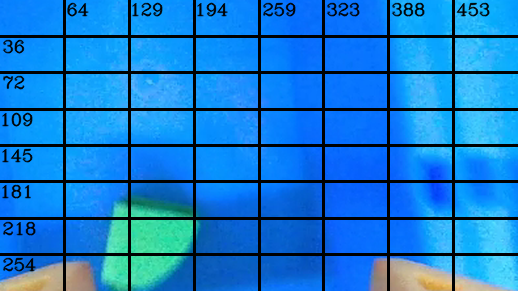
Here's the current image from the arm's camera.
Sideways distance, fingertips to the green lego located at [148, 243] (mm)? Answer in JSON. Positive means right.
{"right_mm": -29}
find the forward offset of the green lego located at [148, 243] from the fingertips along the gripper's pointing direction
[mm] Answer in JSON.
{"estimate_mm": 78}
